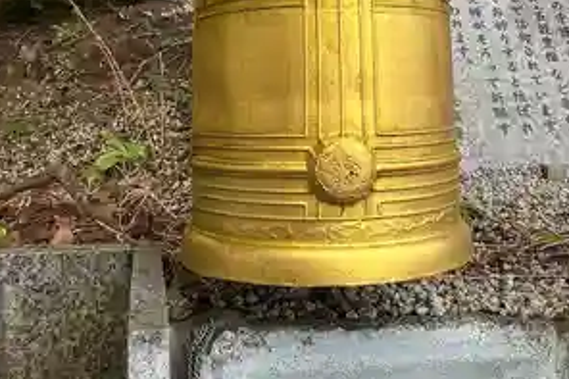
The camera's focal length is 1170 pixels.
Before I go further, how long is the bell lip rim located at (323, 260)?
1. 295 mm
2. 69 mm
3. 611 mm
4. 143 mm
1

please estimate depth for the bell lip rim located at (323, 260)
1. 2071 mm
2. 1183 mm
2

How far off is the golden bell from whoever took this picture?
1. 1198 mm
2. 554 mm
1

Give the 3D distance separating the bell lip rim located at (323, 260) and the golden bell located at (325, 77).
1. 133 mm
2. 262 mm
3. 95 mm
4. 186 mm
4

